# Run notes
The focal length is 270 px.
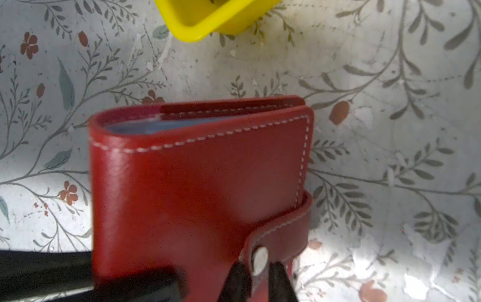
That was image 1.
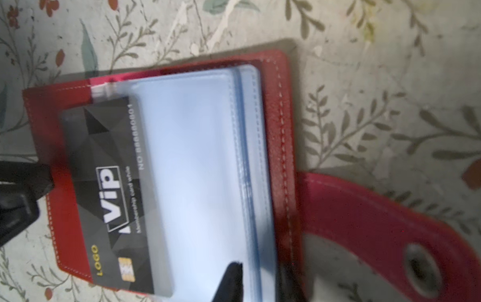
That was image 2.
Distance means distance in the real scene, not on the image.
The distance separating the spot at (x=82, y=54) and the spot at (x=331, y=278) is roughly 15.2 cm.
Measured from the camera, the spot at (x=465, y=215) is 7.8 cm away.
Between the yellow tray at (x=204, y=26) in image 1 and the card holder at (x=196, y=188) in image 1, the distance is 5.3 cm.
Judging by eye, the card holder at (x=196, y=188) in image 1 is 7.9 cm from the camera.
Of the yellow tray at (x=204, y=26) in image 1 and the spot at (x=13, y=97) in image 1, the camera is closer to the yellow tray at (x=204, y=26) in image 1.
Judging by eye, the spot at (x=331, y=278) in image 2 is 10.2 cm from the camera.
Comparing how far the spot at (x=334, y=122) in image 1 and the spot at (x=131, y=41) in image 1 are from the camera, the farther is the spot at (x=131, y=41) in image 1.
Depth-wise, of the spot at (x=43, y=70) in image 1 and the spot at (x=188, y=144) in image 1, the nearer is the spot at (x=188, y=144) in image 1.
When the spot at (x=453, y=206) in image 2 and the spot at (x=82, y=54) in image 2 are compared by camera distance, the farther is the spot at (x=82, y=54) in image 2.
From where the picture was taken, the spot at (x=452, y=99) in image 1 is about 10.1 cm away.
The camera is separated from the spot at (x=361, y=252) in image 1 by 12.4 cm.
